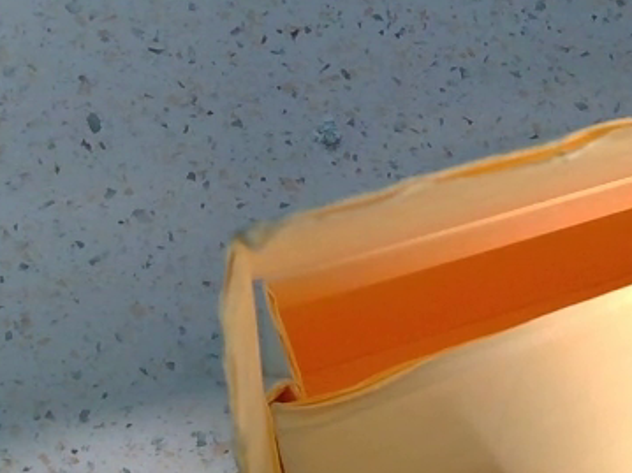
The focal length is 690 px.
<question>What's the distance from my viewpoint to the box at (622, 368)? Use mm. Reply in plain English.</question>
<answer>The box at (622, 368) is at a depth of 93 millimetres.</answer>
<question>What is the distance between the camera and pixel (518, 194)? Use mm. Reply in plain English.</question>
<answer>Pixel (518, 194) sits 93 millimetres from the camera.</answer>
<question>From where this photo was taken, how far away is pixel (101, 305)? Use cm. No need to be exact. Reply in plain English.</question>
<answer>Along the camera's viewing axis, pixel (101, 305) is 19 centimetres out.</answer>
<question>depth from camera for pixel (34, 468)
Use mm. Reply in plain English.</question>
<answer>The distance between the lens and pixel (34, 468) is 177 millimetres.</answer>
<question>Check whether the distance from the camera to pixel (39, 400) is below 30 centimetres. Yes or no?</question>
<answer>yes</answer>
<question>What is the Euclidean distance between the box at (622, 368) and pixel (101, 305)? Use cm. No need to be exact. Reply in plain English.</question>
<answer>The distance of the box at (622, 368) from pixel (101, 305) is about 14 centimetres.</answer>
